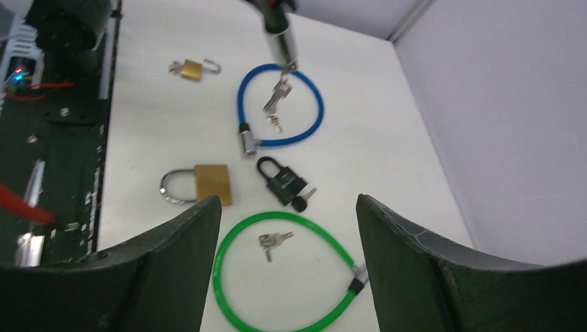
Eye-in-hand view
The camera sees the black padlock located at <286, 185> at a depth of forty-nine centimetres.
